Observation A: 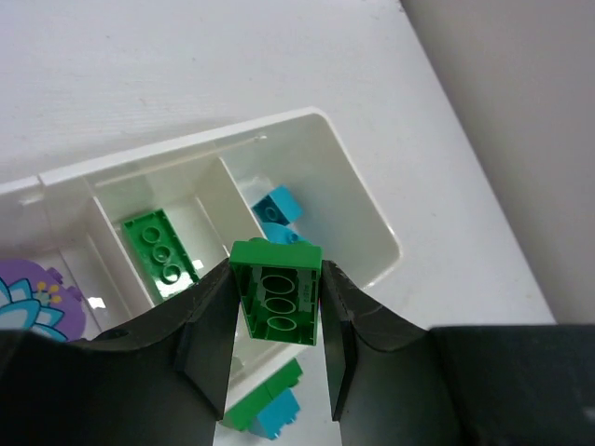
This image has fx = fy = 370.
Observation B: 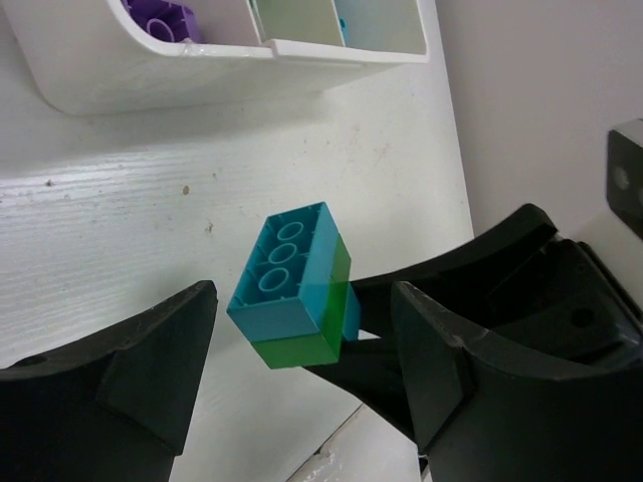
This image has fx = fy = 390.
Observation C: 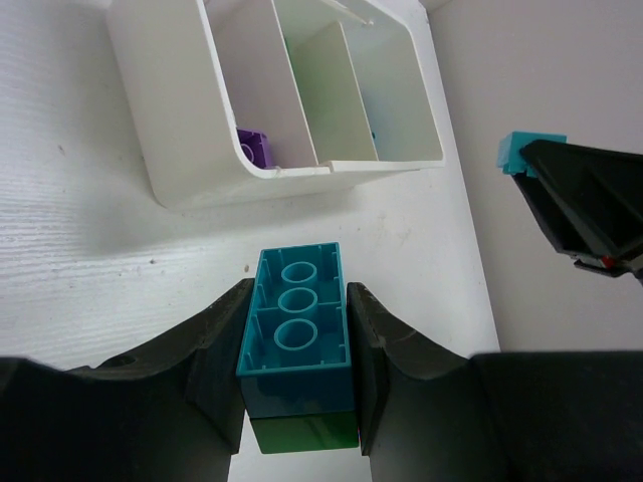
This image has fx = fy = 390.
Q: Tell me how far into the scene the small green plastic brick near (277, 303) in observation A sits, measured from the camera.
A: ~5.9in
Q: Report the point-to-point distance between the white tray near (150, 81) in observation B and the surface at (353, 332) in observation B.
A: ~5.2in
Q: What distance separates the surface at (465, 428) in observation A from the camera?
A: ~1.3in
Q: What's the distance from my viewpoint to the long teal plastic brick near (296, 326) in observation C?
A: ~4.7in
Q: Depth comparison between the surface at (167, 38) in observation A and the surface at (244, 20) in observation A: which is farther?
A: the surface at (244, 20) in observation A
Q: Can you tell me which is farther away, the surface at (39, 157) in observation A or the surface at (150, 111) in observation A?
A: the surface at (150, 111) in observation A
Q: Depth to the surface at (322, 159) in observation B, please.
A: ~13.5in
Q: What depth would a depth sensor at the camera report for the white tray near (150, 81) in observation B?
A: ~5.8in
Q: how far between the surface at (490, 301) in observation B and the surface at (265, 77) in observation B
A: ~6.3in
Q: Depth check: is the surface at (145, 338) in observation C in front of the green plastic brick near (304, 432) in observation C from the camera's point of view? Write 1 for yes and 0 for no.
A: 0
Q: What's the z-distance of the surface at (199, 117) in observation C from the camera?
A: ~7.1in
